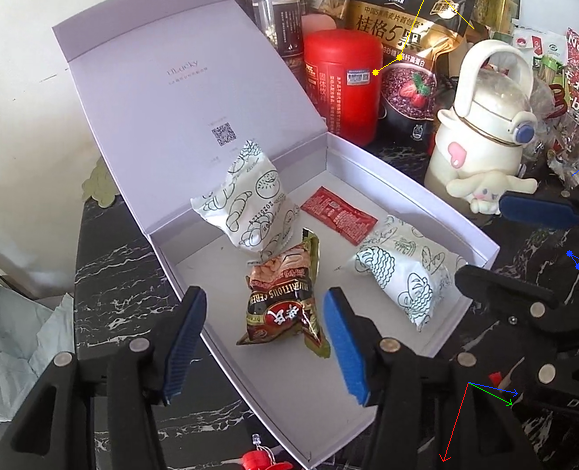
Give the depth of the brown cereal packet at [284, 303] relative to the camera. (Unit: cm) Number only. 18.3
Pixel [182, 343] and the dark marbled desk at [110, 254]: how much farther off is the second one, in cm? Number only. 19.6
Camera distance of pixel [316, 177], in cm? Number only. 32.5
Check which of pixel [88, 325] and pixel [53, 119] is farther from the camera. pixel [53, 119]
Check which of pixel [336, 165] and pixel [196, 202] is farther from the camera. pixel [336, 165]
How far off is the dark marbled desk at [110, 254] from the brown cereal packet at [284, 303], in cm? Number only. 23.4
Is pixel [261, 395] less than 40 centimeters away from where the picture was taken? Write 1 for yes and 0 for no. 1
